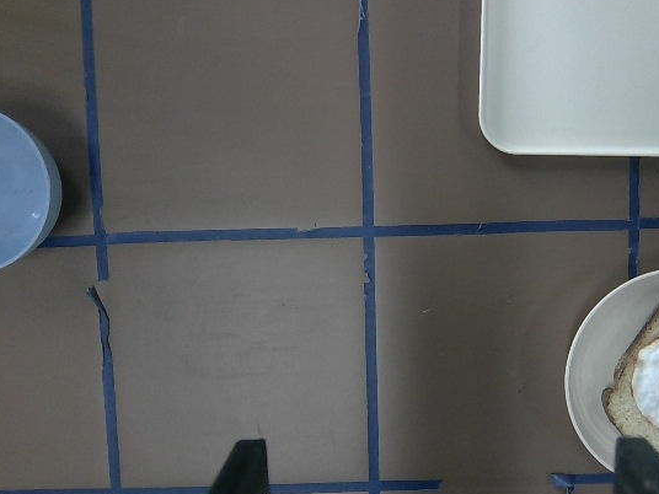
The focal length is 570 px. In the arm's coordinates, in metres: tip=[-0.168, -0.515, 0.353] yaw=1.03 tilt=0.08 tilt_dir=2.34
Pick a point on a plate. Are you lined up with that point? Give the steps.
Plate: pixel (616, 320)
Going straight down, the gripper lands at: (401, 298)
Error right in the picture ≈ 0.195 m
Error up in the picture ≈ -0.024 m
Picture right, in the arm's axes = (cos(yaw), sin(yaw)) = (cos(1.03), sin(1.03)) = (0.515, 0.857)
Picture up, in the arm's axes = (-sin(yaw), cos(yaw)) = (-0.857, 0.515)
Move = error right * picture right + error up * picture up = 0.195 * (0.515, 0.857) + (-0.024) * (-0.857, 0.515) = (0.121, 0.155) m
New position = tip + move = (-0.168, -0.515) + (0.121, 0.155) = (-0.047, -0.360) m
Length of the move = sqrt(0.121^2 + 0.155^2) = 0.197 m
Lined up (within 0.02 m)? 0.197 >= 0.02, so no
